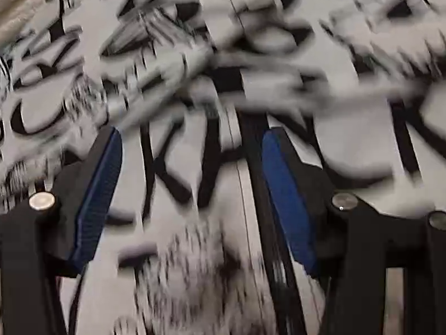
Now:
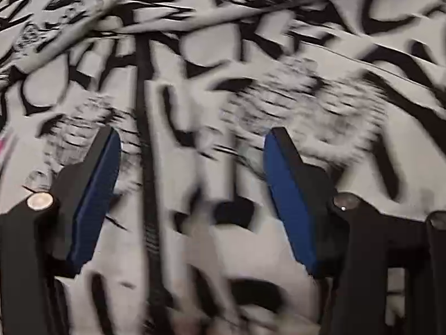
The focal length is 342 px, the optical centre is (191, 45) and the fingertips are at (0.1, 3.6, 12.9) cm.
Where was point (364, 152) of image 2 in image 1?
out of view
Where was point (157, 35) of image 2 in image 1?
[279, 118]
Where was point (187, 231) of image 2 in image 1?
out of view
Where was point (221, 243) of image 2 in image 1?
out of view
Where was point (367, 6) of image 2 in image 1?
out of view
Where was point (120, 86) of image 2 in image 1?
[235, 208]
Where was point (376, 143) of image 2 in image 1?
out of view
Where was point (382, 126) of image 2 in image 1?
out of view
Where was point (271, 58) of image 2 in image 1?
out of view
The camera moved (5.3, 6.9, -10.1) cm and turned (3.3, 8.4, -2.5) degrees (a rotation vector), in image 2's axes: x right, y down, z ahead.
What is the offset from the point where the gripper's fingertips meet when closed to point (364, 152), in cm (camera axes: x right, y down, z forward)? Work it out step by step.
In image 1: out of view, so can't triangulate
Depth by eye ≈ 15.0 cm
Right of the camera ≈ 8.7 cm
Down from the camera ≈ 5.4 cm
Offset = (right, down, depth) - fingertips = (8.7, 5.4, 15.0) - (0.1, 3.6, 12.9) = (8.6, 1.8, 2.1) cm
Between the fingers? no
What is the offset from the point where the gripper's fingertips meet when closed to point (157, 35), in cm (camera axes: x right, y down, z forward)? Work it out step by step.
In image 1: (279, 118)
Lens distortion: small
With the camera's turn undone = (279, 118) rotated by (-3.3, -8.4, 2.5) degrees = (224, 139)
Parallax in y = 139 - 35 = 104 px
Pixels from centre = 139 - 45 = 94 px
Depth = (focal length × move down - pixels from centre × move ahead) / parallax = (342 × 6.9 - 94 × (-10.1)) / 104 = (2359.8 - (-949.4)) / 104 = 3309.2 / 104 = 31.8 cm
Right of the camera = (x - centre x) × depth / focal length = (157 - 191) × 31.8 / 342 = -3.2 cm
Down from the camera = (y - centre y) × depth / focal length = (35 - 45) × 31.8 / 342 = -0.9 cm
Offset = (right, down, depth) - fingertips = (-3.2, -0.9, 31.8) - (0.1, 3.6, 12.9) = (-3.3, -4.5, 18.9) cm
Between the fingers? no
